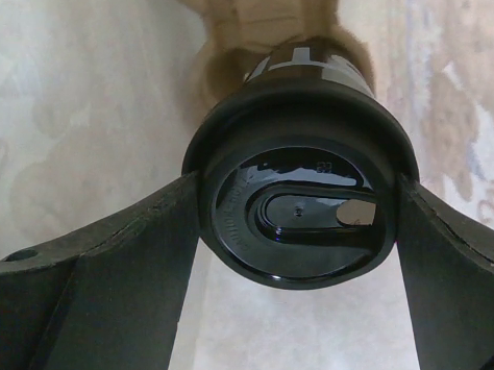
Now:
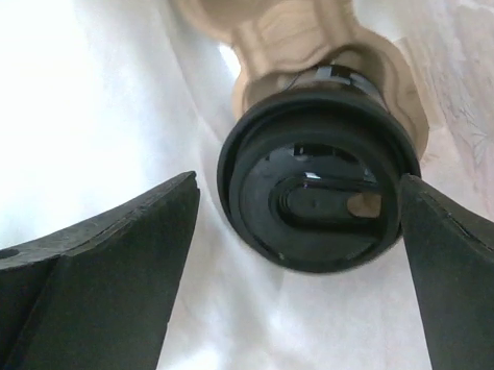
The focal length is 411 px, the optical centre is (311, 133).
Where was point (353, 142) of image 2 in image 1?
moved
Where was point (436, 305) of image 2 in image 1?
on the gripper
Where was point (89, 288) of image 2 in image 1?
on the gripper
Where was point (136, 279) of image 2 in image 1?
on the gripper
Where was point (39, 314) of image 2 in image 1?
on the gripper
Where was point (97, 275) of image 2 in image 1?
on the gripper
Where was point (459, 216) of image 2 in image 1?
on the gripper
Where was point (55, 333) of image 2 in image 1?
on the gripper
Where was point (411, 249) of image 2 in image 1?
on the gripper
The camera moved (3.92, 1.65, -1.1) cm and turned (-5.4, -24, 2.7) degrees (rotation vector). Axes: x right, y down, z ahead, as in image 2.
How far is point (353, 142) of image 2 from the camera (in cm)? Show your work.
In image 1: it moved, so can't triangulate
Depth by eye ≈ 15.6 cm
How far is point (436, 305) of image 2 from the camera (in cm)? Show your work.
In image 1: it moves with the camera, so can't triangulate
Depth by eye ≈ 10.6 cm
